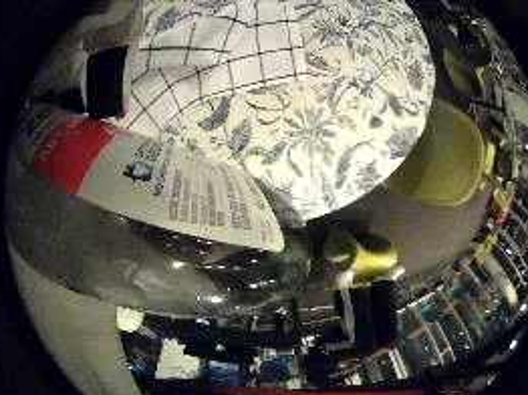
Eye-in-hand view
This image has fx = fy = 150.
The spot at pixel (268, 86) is 0.0 cm above the table.
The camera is 30.8 cm above the table.
